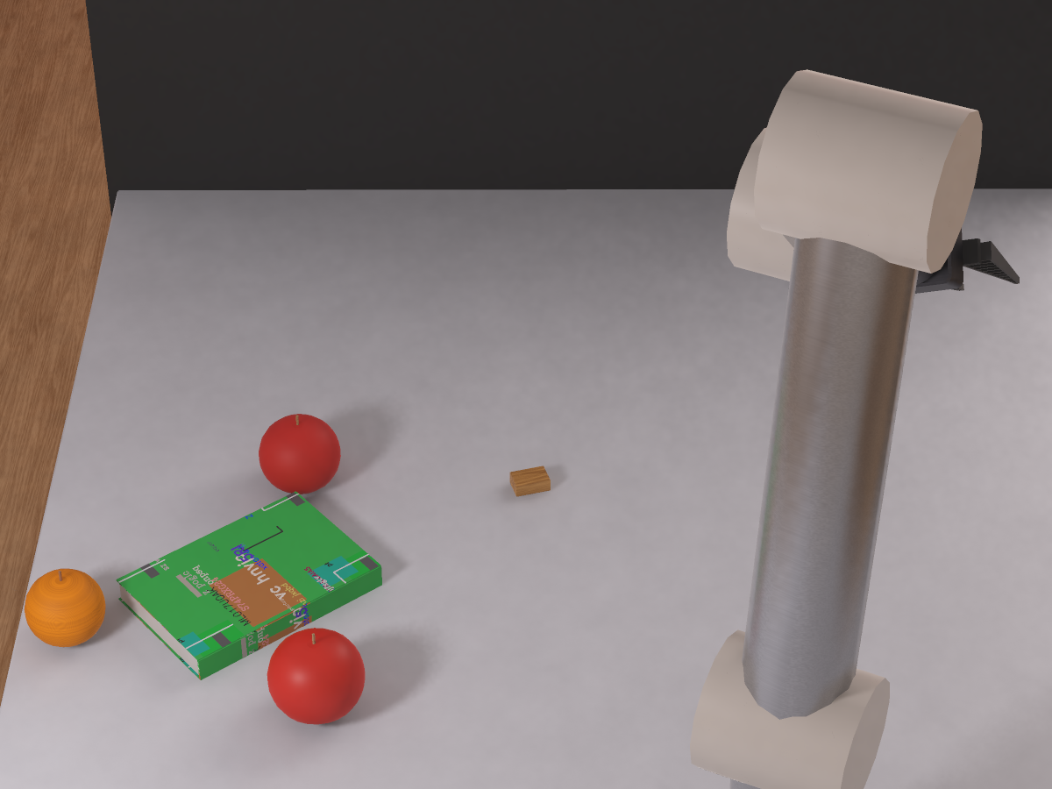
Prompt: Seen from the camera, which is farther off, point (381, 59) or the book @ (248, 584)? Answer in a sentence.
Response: My answer is point (381, 59).

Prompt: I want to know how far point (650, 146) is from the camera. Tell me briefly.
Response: Around 2.75 m.

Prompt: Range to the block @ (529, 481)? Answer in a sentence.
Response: I'd say 2.36 m.

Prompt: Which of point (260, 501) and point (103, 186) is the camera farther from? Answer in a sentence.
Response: Point (103, 186) is the farther one.

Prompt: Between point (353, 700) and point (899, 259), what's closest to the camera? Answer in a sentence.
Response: That would be point (899, 259).

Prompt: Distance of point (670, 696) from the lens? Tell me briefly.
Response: Close to 2.16 m.

